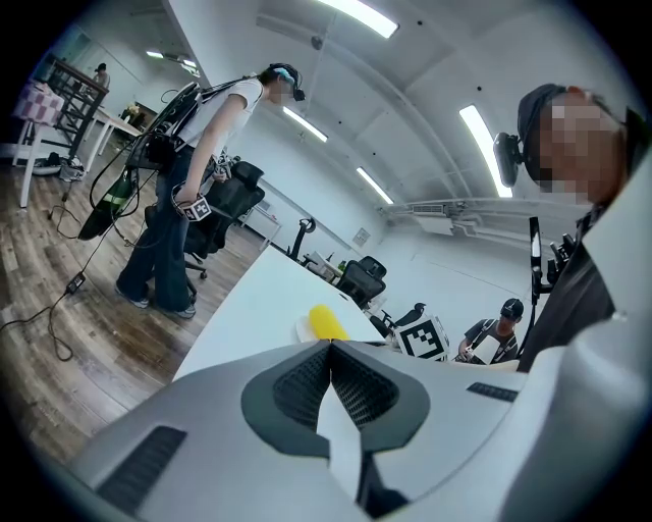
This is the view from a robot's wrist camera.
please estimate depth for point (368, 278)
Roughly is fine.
6 ft.

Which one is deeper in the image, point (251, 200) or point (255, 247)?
Point (255, 247).

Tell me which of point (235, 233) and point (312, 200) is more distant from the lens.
Point (312, 200).

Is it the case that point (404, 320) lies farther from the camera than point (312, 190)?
No.

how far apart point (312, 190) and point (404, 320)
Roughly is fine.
14 ft.

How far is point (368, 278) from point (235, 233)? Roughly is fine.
10 ft.

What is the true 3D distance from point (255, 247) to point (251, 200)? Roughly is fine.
8 ft.

